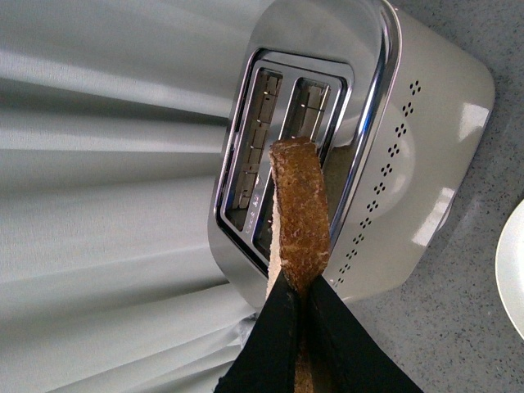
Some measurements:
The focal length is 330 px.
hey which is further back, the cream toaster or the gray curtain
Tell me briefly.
Probably the gray curtain.
